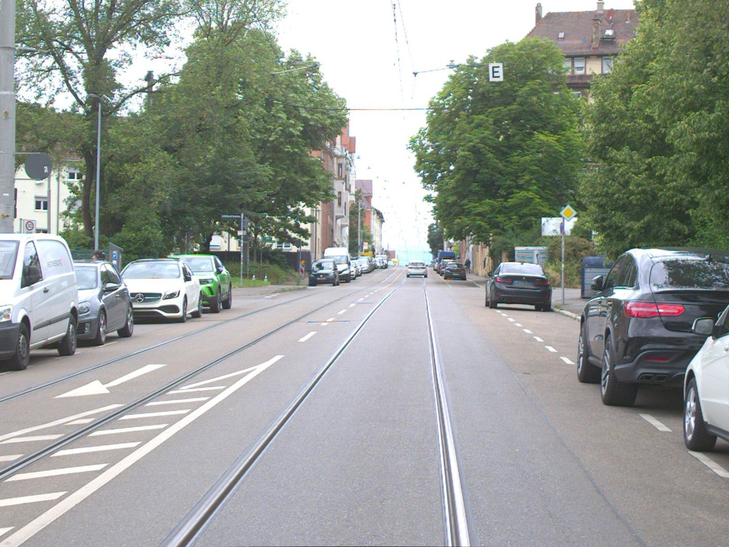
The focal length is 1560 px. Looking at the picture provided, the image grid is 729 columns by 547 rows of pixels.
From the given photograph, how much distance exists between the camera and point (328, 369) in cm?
2003

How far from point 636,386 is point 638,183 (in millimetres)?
28722

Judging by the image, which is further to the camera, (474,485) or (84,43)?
(84,43)

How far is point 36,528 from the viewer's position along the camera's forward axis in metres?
8.63

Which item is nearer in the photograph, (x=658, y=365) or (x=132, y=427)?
(x=132, y=427)

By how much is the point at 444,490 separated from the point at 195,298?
25228 mm

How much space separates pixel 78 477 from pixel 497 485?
2807 millimetres

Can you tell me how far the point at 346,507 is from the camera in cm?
935

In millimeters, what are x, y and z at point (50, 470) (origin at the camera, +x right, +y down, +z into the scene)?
(-2191, 1367, 10889)

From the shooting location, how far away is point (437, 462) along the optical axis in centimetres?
1142

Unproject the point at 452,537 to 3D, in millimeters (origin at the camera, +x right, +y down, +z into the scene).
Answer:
(476, 1412, 8437)

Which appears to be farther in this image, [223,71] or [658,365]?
[223,71]

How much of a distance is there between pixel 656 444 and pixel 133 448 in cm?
450

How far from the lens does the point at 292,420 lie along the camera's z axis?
1394cm

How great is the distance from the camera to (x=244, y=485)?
33.7ft

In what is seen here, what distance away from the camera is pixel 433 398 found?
16.3 metres

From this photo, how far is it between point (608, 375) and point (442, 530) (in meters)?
10.8

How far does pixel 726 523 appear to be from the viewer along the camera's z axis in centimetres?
947

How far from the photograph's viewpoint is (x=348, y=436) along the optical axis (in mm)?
12900

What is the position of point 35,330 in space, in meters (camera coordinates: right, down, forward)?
(-4.41, 0.75, 20.87)

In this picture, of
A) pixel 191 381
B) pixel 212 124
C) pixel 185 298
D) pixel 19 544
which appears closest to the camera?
pixel 19 544

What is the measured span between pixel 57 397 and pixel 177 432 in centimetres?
346

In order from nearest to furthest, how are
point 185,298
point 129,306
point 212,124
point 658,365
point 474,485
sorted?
point 474,485 < point 658,365 < point 129,306 < point 185,298 < point 212,124
